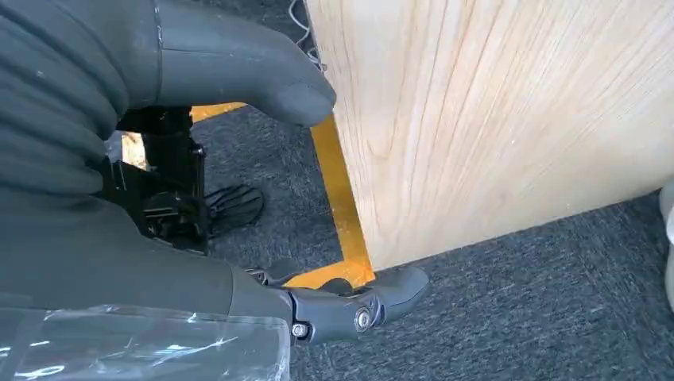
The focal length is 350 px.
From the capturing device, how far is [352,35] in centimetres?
15.2

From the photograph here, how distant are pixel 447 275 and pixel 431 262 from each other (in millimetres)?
42

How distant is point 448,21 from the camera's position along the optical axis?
0.518 feet

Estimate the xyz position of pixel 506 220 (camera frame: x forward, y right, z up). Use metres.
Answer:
(0.620, 0.306, -0.050)

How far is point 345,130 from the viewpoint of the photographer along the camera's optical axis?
0.221 metres

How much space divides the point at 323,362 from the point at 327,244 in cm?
24.6

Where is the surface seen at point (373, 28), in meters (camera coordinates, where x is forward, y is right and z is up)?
(0.151, 0.016, 0.073)

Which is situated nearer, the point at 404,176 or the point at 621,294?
the point at 404,176

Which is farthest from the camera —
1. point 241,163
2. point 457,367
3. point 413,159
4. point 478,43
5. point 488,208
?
point 241,163

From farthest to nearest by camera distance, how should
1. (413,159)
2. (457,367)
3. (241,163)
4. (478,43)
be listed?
1. (241,163)
2. (457,367)
3. (413,159)
4. (478,43)

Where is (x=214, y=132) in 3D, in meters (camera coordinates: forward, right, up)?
(0.932, -0.333, 0.165)

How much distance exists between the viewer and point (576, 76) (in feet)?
0.755

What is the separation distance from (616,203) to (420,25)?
2.775 feet

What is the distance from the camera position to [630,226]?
2.411ft

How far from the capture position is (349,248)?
78.9cm

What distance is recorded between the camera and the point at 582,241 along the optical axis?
731 mm

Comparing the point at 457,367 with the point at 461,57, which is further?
the point at 457,367

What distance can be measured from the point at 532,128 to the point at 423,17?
190 millimetres

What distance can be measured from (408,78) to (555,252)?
712mm

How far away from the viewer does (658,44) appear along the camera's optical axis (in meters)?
0.220

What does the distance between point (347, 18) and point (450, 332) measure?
0.686 m

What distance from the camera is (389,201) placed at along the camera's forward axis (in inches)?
14.40

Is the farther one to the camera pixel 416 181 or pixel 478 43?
pixel 416 181
